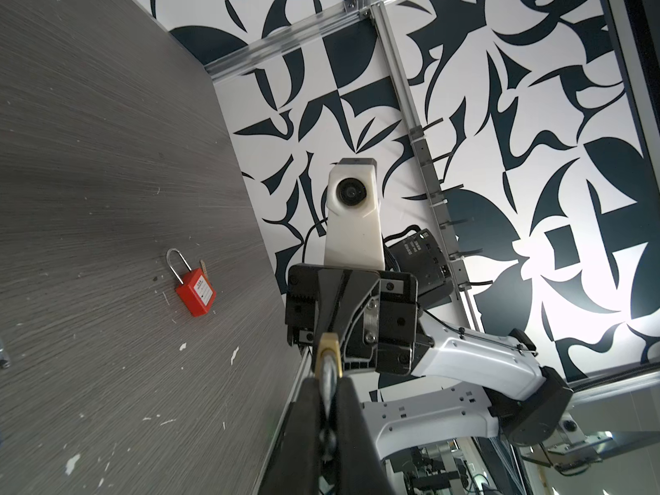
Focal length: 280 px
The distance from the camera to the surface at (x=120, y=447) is 23 centimetres.
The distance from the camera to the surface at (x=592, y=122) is 66 centimetres.
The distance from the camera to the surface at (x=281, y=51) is 70 centimetres.
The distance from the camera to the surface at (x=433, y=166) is 68 centimetres.
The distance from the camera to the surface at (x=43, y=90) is 25 centimetres.
